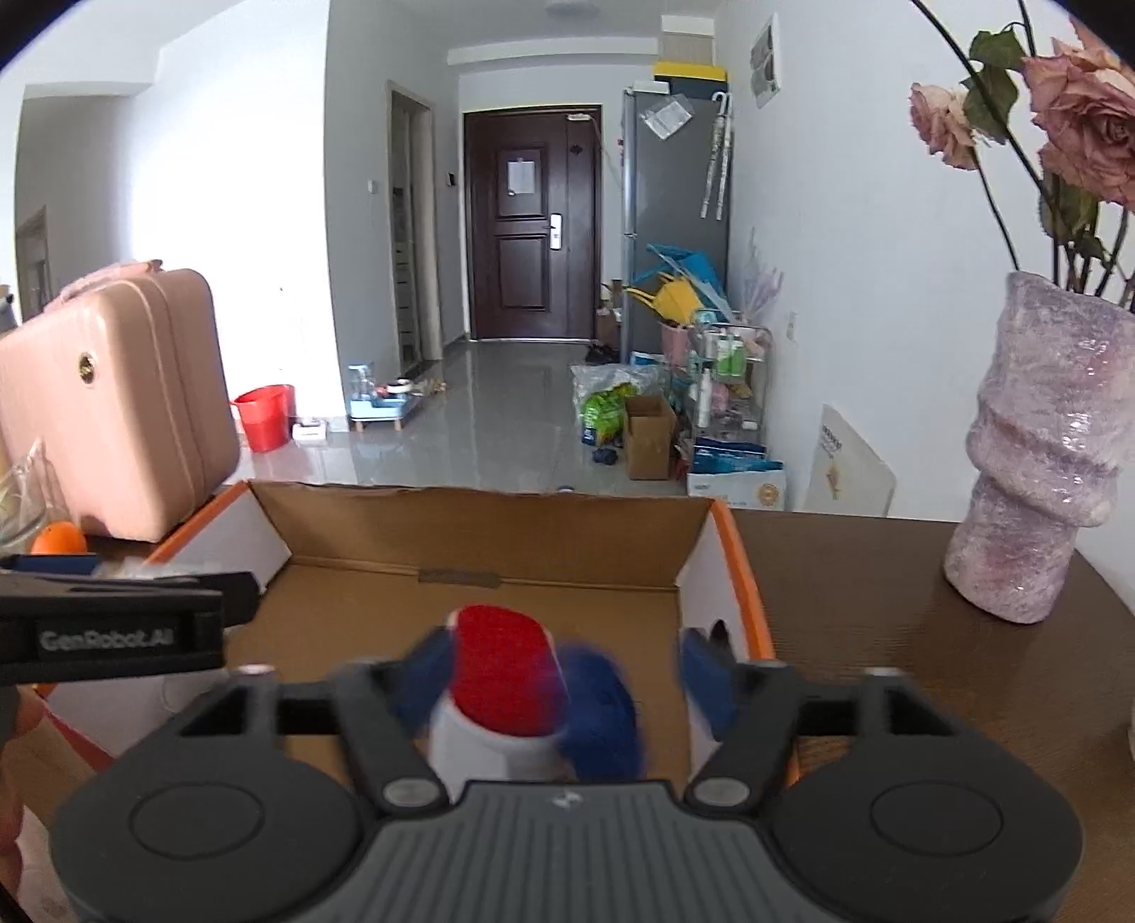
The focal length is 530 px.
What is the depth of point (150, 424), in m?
0.325
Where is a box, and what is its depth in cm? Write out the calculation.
Pixel: (648, 440)
Endpoints: (623, 438), (672, 438)
Span in pixels = 672 - 623 = 49 px
Real span ≈ 19.6 cm
Depth = focal length * real span / span in pixels = 530 * 19.6 / 49 = 212.0 cm
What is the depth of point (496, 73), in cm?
324.8
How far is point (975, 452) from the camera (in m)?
0.293
